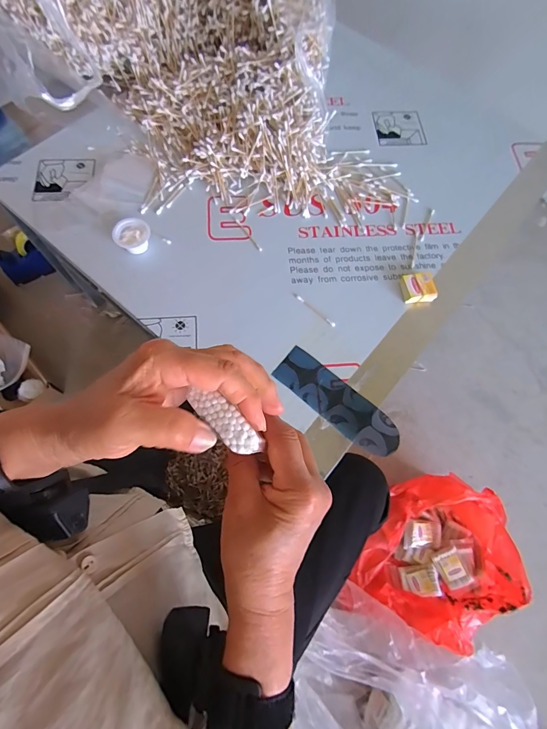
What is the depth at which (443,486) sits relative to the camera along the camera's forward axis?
75.7 cm

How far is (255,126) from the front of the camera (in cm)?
57.1

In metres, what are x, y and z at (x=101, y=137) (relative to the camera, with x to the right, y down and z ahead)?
(-0.303, -0.400, 0.629)

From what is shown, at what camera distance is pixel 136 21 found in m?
0.605

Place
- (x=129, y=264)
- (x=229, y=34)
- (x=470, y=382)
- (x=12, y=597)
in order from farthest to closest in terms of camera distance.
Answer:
(x=470, y=382) → (x=229, y=34) → (x=129, y=264) → (x=12, y=597)

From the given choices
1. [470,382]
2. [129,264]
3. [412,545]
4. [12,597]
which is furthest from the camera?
[470,382]

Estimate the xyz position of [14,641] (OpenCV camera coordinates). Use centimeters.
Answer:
(-11.8, 12.6, 16.3)

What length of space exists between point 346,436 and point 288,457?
0.265 meters

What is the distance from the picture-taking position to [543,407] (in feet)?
3.255

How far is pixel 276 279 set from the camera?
559 millimetres

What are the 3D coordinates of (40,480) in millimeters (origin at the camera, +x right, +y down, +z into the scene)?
(-164, 82, 253)

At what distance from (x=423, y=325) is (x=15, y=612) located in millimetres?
541

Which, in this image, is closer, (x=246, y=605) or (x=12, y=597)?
(x=12, y=597)

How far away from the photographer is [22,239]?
95.8 cm

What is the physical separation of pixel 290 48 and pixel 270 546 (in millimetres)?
691

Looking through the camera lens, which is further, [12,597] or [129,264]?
[129,264]

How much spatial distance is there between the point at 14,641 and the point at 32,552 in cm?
5.2

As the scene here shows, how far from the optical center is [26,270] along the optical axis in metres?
1.007

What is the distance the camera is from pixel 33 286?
1028 mm

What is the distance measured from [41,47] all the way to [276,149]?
439mm

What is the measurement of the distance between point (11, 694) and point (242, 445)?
0.143 metres

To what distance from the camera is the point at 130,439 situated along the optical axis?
190 millimetres

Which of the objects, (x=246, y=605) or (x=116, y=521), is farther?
(x=116, y=521)
